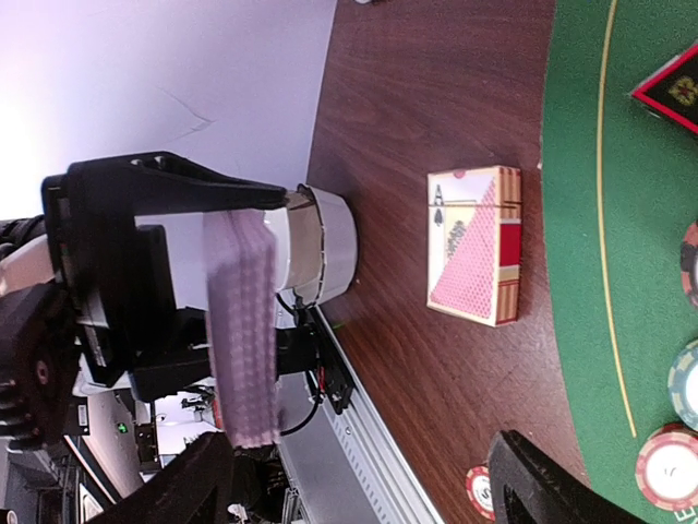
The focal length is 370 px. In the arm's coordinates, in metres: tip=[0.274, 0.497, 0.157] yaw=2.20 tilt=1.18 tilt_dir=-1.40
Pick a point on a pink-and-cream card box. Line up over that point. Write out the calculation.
Pink-and-cream card box: pixel (473, 202)
Spot straight below the gripper: (608, 365)
Error right in the image: about -0.076 m
Error up in the image: about 0.086 m
Image right, in the arm's axes = (cos(yaw), sin(yaw)) = (cos(2.20), sin(2.20)) = (-0.589, 0.808)
Image up, in the arm's axes = (-sin(yaw), cos(yaw)) = (-0.808, -0.589)
Move = error right * image right + error up * image up = -0.076 * (-0.589, 0.808) + 0.086 * (-0.808, -0.589) = (-0.025, -0.112) m
New position = tip + move = (0.274, 0.497) + (-0.025, -0.112) = (0.249, 0.385) m
Distance to move = sqrt((-0.025)^2 + (-0.112)^2) = 0.115 m
Lined up before moving (within 0.02 m)? 0.115 >= 0.02, so no
